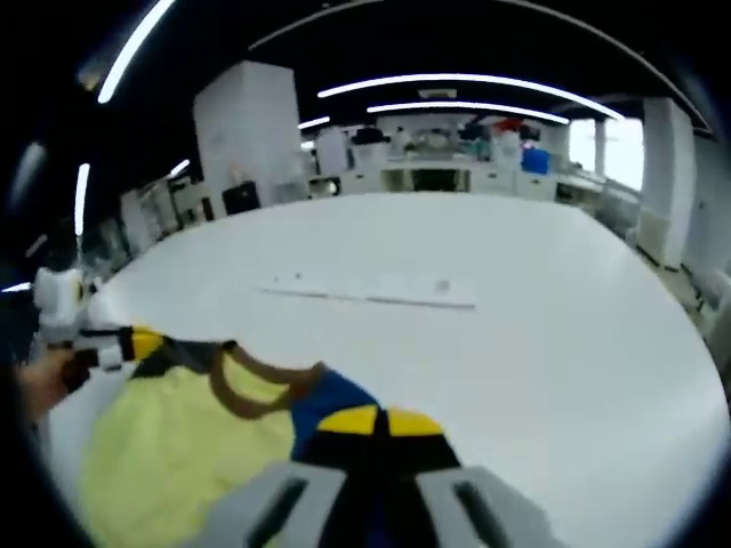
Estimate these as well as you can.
* **closer to viewer the large white pillar @ (249,137) vs point (555,243):** point (555,243)
* **depth at point (468,375):** 172 mm
* **point (466,348) distance from viewpoint:** 195 mm
* **further back: point (244,115) or point (209,317):** point (244,115)
* **more distant: point (549,357) or point (289,279):** point (289,279)
* **estimated 3D distance, point (289,279) to the large white pillar @ (249,137):** 2588 mm
* **estimated 3D distance, point (209,317) to point (549,357):** 410 mm
* **3D distance between point (468,375) and point (466,348):** 29 mm
